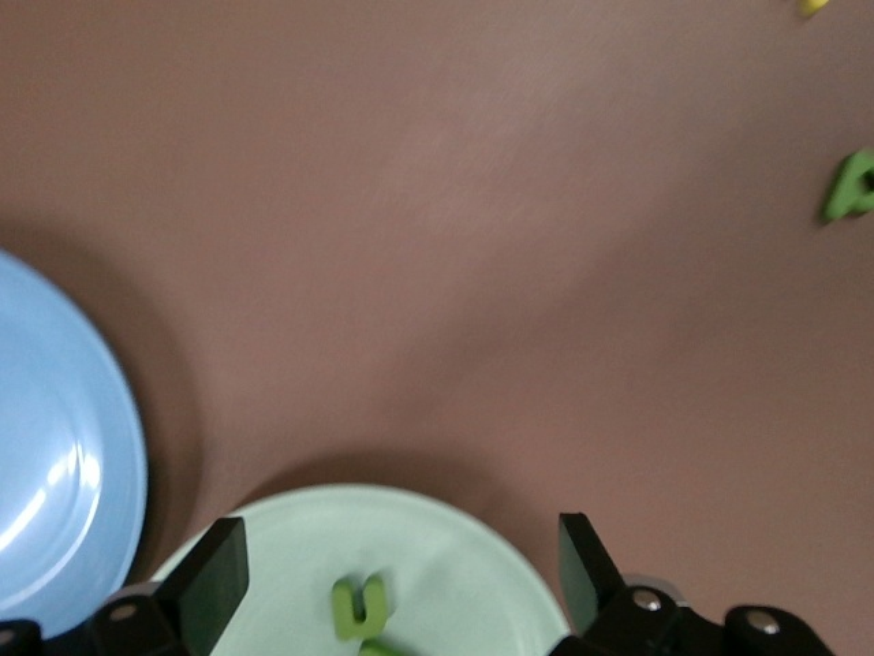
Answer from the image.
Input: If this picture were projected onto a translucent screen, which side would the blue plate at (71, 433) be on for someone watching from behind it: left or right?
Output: Right.
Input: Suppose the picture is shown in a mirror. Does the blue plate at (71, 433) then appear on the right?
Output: Yes.
